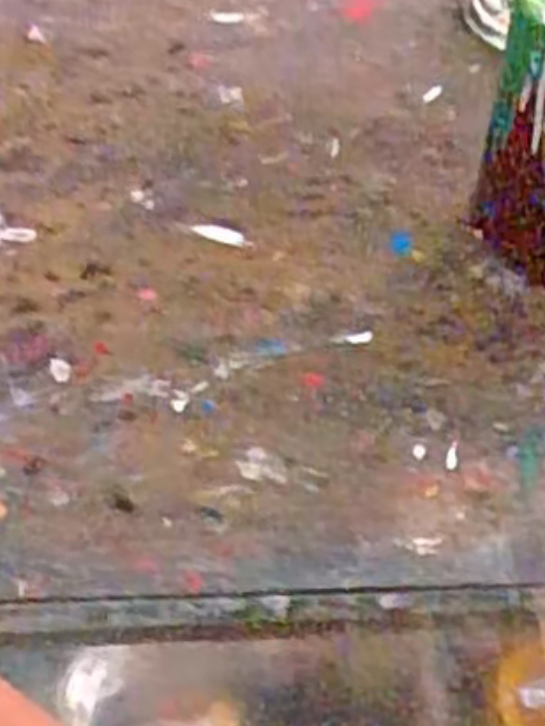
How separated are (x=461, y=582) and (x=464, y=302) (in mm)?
161

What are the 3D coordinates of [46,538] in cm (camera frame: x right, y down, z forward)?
(-9.4, 7.3, 48.8)

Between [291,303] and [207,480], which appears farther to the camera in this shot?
[291,303]

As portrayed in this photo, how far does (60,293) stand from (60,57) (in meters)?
0.202

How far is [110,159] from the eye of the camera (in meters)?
0.647

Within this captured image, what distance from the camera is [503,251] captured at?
594mm

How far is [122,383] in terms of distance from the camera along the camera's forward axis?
543 millimetres

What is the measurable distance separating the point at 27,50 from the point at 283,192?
0.652ft

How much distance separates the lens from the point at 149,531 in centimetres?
49.1

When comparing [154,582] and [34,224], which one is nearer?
[154,582]

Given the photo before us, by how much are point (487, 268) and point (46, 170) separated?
244mm

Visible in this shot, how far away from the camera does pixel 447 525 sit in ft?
1.630

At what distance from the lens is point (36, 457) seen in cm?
51.3

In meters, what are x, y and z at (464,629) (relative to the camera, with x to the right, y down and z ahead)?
(0.077, 0.107, 0.472)

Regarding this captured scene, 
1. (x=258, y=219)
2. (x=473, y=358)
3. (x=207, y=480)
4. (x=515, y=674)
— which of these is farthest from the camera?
(x=258, y=219)

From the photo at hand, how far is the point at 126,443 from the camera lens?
20.52 inches

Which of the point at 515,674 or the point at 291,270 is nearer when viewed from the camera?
the point at 515,674

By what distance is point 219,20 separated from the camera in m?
0.747

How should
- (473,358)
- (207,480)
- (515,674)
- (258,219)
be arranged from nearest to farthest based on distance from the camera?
(515,674), (207,480), (473,358), (258,219)

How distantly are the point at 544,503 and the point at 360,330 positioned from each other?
0.124 m

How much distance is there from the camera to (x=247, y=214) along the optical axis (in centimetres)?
62.4

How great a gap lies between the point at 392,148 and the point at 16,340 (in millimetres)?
244

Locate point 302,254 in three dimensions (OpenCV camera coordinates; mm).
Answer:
(16, -57, 608)
